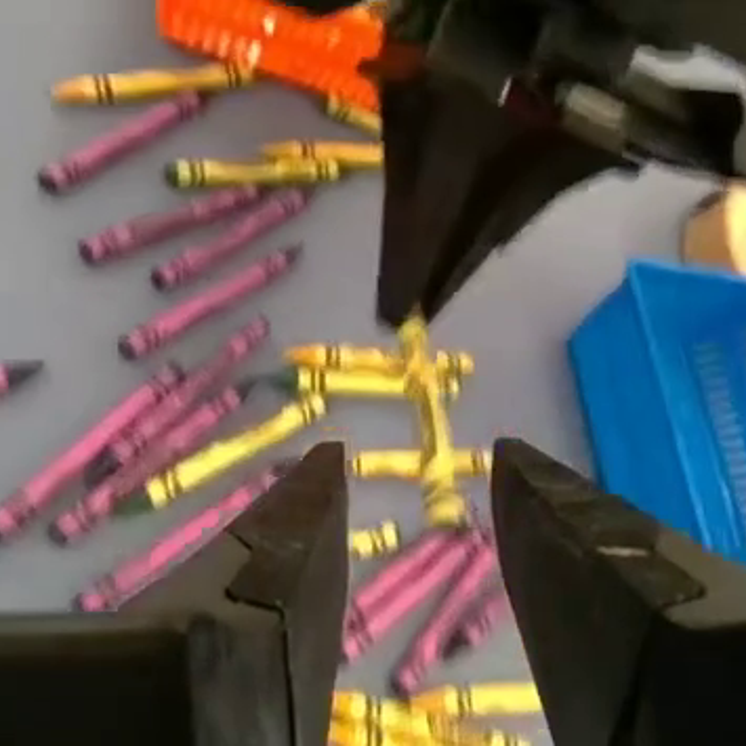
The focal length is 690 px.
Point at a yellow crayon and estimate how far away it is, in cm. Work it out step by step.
Position in the image: (131, 85)
Edges: (51, 94), (254, 73)
Apparent size = √((254 - 51)² + (94 - 73)²) = 204 px
Physical size ≈ 9.1 cm
Depth = focal length × physical size / apparent size = 690 × 9.1 / 204 = 30.8 cm
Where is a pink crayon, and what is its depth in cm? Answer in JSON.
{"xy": [146, 127], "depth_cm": 28.2}
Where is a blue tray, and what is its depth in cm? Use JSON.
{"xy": [705, 423], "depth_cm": 38.1}
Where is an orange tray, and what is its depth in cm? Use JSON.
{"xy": [219, 22], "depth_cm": 29.7}
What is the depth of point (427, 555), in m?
0.274
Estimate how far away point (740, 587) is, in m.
0.064
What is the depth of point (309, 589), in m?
0.071
